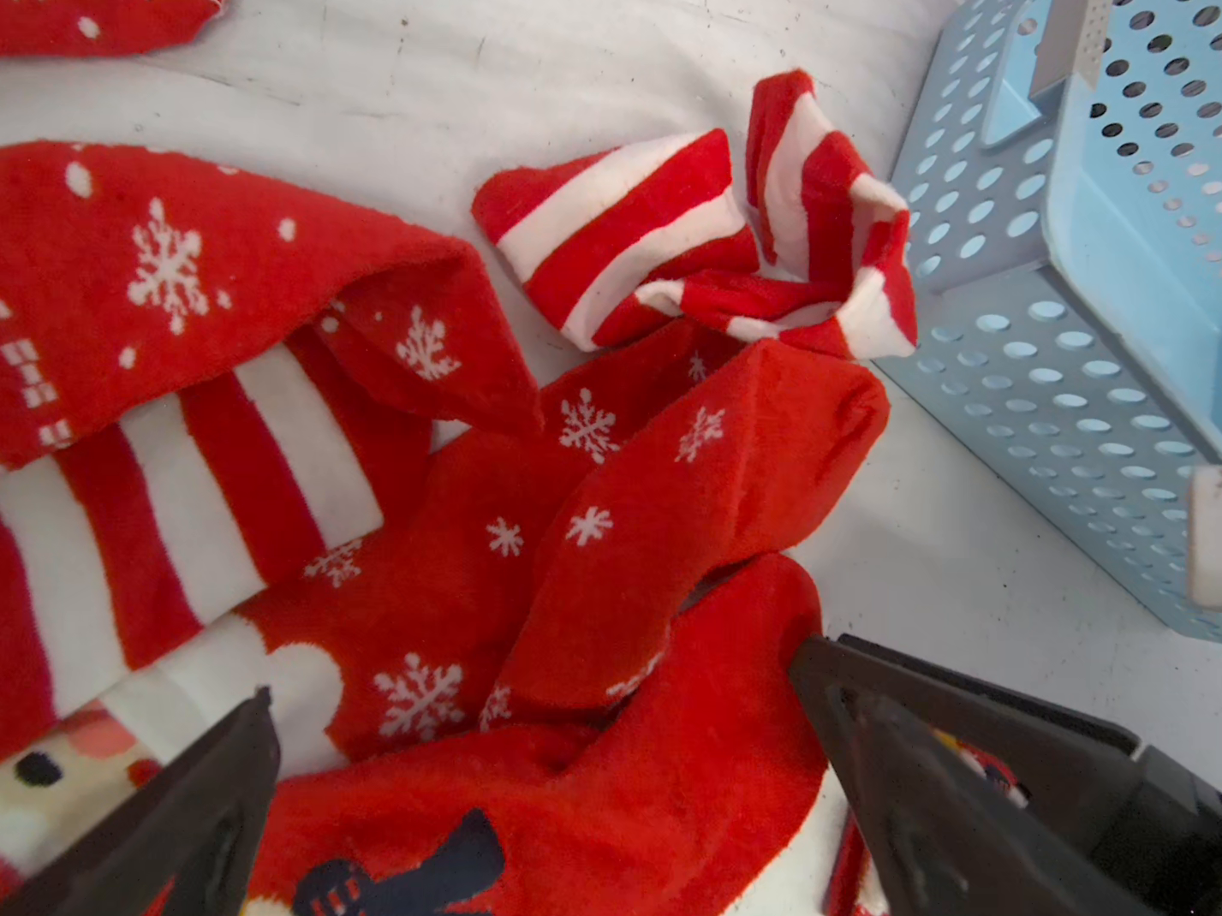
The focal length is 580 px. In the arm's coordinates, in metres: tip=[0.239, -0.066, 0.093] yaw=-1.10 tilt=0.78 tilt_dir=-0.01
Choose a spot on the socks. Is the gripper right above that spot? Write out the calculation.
Socks: pixel (456, 542)
Spot straight below the gripper: (474, 657)
Gap right in the picture: about -0.004 m
Gap up in the picture: about 0.028 m
Picture right, in the arm's axes = (cos(yaw), sin(yaw)) = (cos(-1.10), sin(-1.10)) = (0.454, -0.891)
Picture up, in the arm's axes = (-sin(yaw), cos(yaw)) = (0.891, 0.454)
Move = gap right * picture right + gap up * picture up = -0.004 * (0.454, -0.891) + 0.028 * (0.891, 0.454) = (0.023, 0.016) m
New position = tip + move = (0.239, -0.066) + (0.023, 0.016) = (0.262, -0.050) m
Length of the move = sqrt(0.023^2 + 0.016^2) = 0.028 m
Lined up (within 0.02 m)? 0.028 >= 0.02, so no
